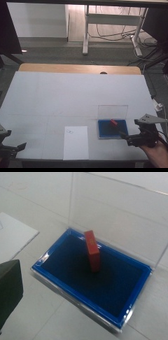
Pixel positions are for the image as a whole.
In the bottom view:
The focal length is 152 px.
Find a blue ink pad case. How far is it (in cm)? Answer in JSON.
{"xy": [91, 280], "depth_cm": 18.5}
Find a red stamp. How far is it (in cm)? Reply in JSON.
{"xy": [92, 251], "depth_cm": 15.8}
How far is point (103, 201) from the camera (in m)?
0.199
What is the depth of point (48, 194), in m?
0.316
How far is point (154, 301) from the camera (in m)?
0.178
